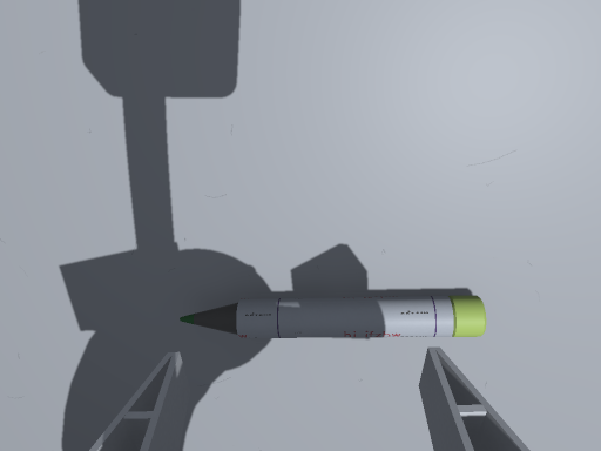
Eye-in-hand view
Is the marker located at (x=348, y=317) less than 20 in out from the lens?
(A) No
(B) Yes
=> B
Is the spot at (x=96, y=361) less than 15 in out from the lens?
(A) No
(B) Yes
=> B
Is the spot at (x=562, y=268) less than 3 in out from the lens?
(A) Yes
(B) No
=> B
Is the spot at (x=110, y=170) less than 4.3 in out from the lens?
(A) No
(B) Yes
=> A
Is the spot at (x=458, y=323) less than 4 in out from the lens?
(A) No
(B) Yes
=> A
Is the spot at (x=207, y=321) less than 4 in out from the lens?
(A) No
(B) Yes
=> A
